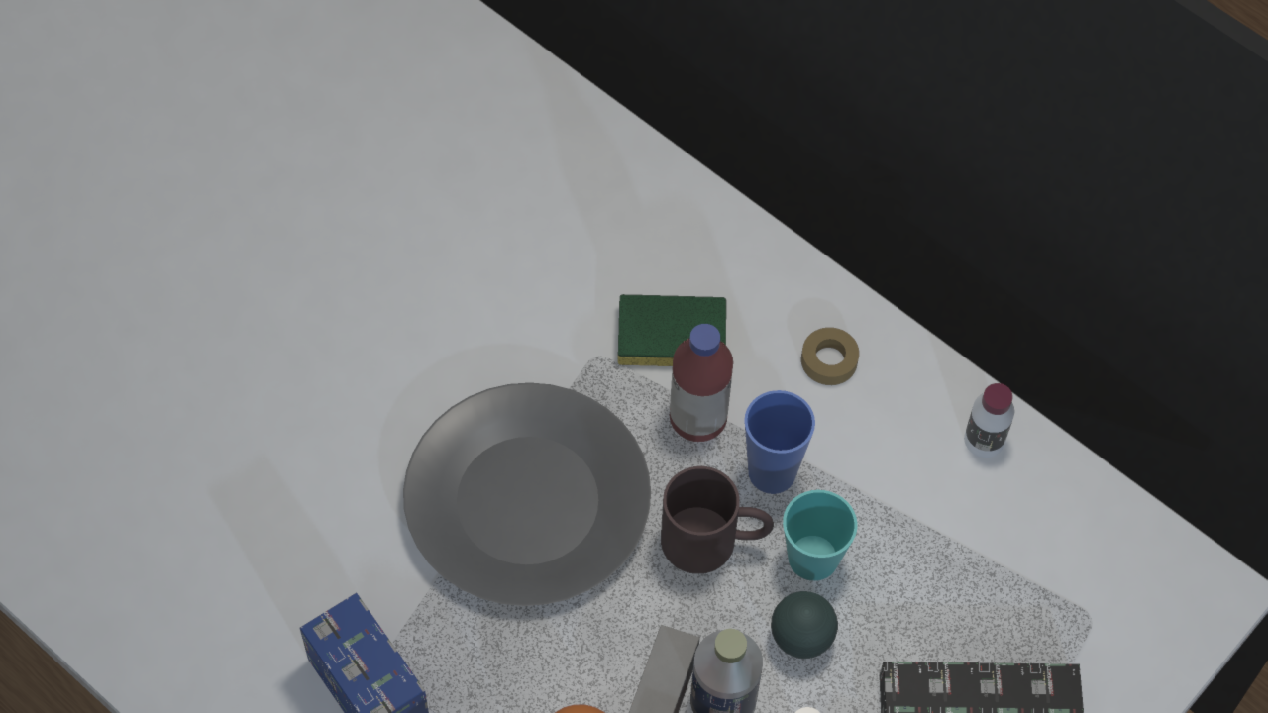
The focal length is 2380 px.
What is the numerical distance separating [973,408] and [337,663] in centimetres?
69.8

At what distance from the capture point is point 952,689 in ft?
7.648

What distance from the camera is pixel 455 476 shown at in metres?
2.470

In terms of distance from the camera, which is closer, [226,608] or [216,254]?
[226,608]

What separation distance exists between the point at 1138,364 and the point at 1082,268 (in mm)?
138

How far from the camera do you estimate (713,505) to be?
8.026ft

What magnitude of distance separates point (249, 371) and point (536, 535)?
36.4 cm

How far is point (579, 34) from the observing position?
3.025 metres

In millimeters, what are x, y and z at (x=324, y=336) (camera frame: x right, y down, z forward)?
(-332, -22, 2558)

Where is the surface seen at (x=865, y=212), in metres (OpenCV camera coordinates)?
(0.275, -0.171, 2.829)

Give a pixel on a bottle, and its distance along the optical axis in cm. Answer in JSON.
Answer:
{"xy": [700, 385], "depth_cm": 239.7}

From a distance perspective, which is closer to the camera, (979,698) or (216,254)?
(979,698)

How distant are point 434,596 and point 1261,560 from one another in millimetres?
982

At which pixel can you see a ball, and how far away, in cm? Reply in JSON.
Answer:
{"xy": [804, 625], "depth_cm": 233.3}

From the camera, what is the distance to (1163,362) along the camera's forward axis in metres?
2.602

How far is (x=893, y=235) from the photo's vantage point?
9.253 feet

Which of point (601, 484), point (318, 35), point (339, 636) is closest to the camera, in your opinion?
point (339, 636)

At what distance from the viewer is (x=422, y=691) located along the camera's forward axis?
227.3 cm

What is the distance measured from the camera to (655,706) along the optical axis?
230.0cm
